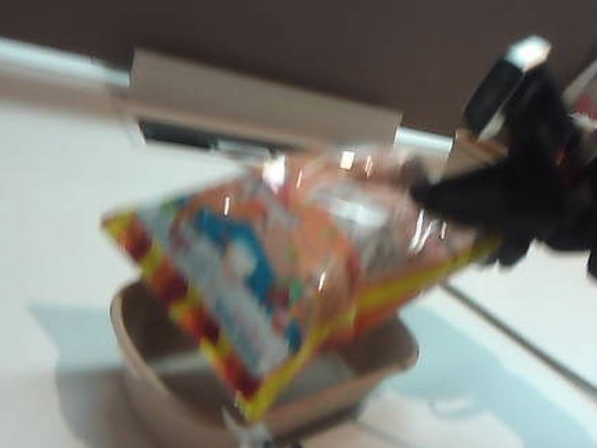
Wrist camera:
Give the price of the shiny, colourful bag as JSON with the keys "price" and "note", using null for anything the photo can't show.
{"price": null, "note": "The price can't be told from the photo."}
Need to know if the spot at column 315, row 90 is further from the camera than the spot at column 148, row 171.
Yes.
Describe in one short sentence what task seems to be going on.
A robot gripper seems to be moving a colourful snack bag into or out of a tan bin.
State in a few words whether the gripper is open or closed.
Closed on the bag
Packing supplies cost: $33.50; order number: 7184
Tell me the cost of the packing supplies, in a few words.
$33.50
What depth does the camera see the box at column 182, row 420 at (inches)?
11.6 inches.
